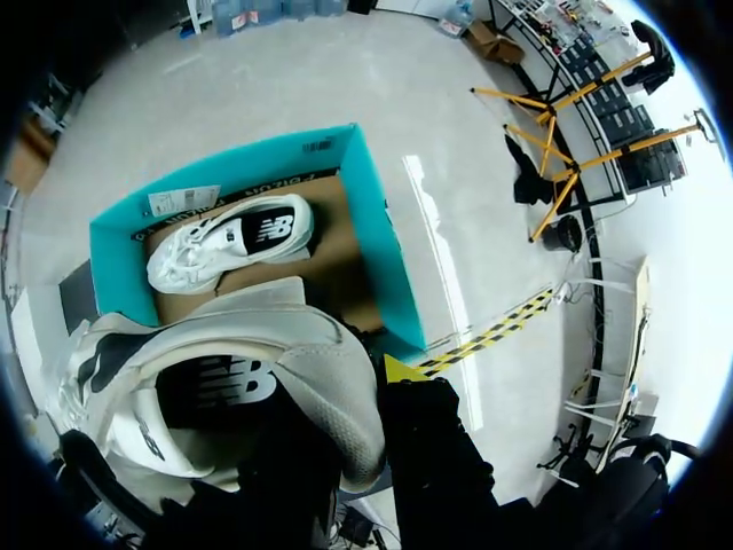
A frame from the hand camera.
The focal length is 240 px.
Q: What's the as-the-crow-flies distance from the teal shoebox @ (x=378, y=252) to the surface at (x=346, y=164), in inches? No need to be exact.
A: approximately 5 inches
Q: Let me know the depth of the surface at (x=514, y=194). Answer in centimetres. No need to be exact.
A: approximately 149 centimetres
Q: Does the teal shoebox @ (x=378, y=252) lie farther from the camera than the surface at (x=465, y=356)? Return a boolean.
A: false
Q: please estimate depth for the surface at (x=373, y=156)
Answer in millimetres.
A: approximately 1238 millimetres
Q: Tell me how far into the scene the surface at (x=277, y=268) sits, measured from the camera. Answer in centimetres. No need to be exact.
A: approximately 37 centimetres
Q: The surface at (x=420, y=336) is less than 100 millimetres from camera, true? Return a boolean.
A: false
